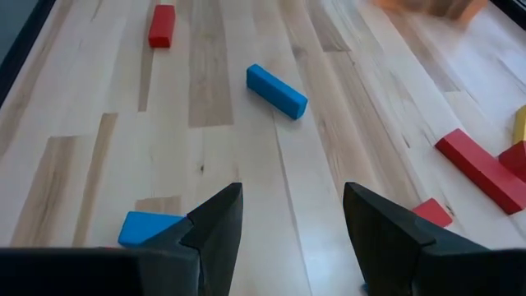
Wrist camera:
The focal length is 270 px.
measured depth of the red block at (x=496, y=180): 9.9 inches
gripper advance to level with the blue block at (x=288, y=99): 7.2 inches
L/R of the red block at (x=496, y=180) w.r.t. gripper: right
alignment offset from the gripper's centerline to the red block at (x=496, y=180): 8.1 inches right, 2.3 inches down
